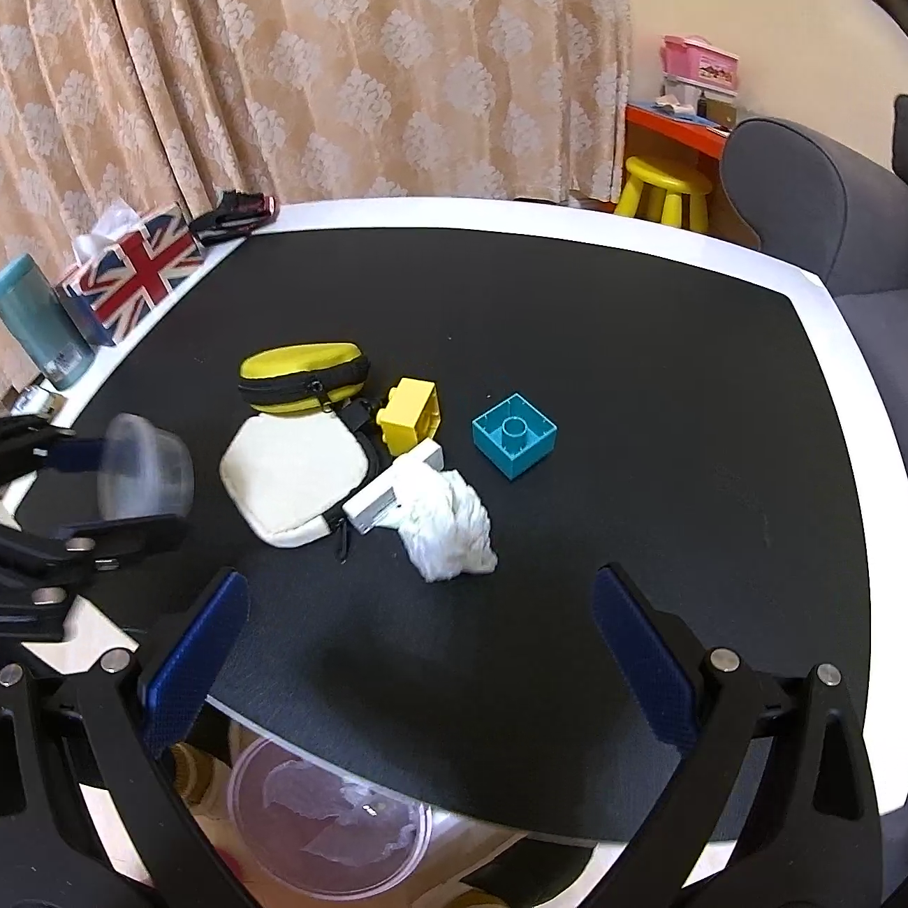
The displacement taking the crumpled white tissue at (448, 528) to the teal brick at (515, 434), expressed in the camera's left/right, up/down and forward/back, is 2 inches to the right, 2 inches up and 2 inches forward.
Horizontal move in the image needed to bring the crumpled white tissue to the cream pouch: left.
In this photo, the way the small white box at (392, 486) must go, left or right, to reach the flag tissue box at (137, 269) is left.
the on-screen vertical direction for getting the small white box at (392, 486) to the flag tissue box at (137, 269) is up
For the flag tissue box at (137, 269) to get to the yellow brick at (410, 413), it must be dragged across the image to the right.
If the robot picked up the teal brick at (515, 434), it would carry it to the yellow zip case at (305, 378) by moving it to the left in the frame.
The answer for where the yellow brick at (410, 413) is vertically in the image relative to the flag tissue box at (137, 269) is down.
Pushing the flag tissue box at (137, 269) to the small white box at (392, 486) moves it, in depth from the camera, closer
